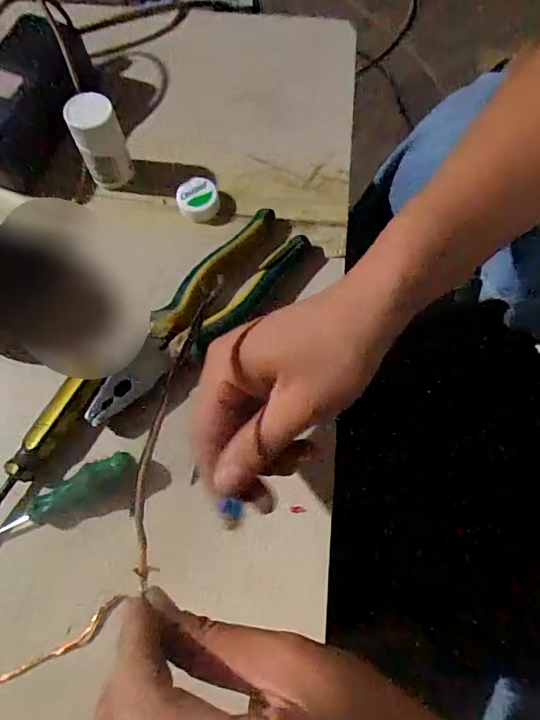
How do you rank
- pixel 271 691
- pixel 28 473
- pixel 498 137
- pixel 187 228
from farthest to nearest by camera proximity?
pixel 187 228, pixel 28 473, pixel 498 137, pixel 271 691

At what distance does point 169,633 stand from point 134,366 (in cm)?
18.0

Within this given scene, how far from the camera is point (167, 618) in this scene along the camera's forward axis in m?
0.17

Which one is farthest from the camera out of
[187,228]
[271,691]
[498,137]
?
[187,228]

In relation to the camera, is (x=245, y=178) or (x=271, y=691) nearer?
(x=271, y=691)

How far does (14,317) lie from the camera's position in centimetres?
35.0

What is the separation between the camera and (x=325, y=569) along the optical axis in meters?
0.29

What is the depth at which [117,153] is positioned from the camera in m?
0.35

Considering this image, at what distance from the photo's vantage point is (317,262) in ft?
1.16

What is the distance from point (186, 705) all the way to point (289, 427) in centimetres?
11.2

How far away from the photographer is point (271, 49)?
0.38 meters

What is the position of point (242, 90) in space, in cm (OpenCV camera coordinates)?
(-2.3, -23.0, 40.3)

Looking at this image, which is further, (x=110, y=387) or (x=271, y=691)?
(x=110, y=387)

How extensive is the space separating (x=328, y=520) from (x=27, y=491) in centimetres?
19.1

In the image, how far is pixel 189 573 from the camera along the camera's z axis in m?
0.28

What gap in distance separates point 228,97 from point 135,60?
0.10 metres

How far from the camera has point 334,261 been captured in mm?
354

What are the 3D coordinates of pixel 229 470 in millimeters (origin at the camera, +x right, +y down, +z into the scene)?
(-19, 53, 227)

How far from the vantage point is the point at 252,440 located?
226 mm

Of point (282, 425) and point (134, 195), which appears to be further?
point (134, 195)

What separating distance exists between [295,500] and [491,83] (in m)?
0.33

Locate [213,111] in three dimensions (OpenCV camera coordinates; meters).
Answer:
(-0.049, -0.217, 0.413)

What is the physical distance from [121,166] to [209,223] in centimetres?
7.8
